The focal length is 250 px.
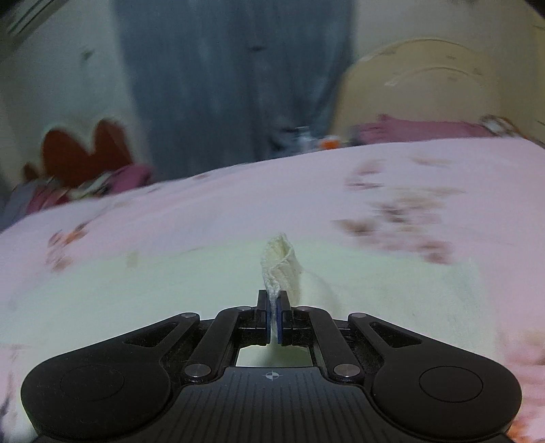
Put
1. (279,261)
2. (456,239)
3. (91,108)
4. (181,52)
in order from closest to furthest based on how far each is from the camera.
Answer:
1. (279,261)
2. (456,239)
3. (181,52)
4. (91,108)

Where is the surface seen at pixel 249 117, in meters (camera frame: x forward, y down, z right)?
(1.389, -0.702, -0.138)

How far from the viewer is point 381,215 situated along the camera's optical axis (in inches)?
12.86

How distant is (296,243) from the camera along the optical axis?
311 millimetres

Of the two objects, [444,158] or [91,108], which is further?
[91,108]

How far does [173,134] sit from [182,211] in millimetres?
1267

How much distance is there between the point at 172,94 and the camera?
4.182ft

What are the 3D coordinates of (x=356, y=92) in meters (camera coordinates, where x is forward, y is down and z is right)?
(1.296, -0.866, 0.505)

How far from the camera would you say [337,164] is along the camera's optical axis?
45.6 centimetres

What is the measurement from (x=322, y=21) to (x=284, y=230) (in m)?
1.42

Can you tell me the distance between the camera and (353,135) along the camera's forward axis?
1.45 meters

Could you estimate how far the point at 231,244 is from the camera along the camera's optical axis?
329mm

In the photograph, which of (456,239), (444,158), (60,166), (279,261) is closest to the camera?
(279,261)

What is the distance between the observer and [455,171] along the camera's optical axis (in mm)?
376

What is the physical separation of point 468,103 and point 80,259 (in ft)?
7.20

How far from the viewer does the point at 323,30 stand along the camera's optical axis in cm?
106.8

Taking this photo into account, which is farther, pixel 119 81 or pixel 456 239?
pixel 119 81

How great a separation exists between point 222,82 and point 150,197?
1119mm

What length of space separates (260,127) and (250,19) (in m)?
0.68

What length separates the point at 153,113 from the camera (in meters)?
1.34

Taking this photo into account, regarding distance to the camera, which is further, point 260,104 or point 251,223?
point 260,104

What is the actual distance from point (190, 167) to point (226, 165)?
242mm

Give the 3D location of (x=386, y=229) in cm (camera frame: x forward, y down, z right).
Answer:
(30.4, -0.7, 14.6)
